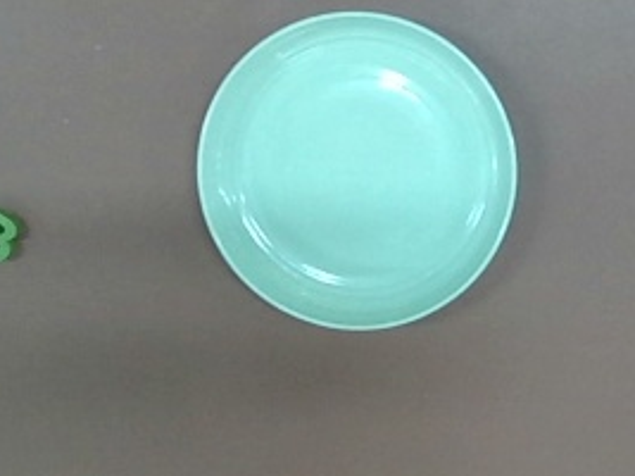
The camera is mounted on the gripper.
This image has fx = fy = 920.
* **true width of the mint green plate:** 19.7 cm
* **distance from camera to the mint green plate:** 59.3 cm
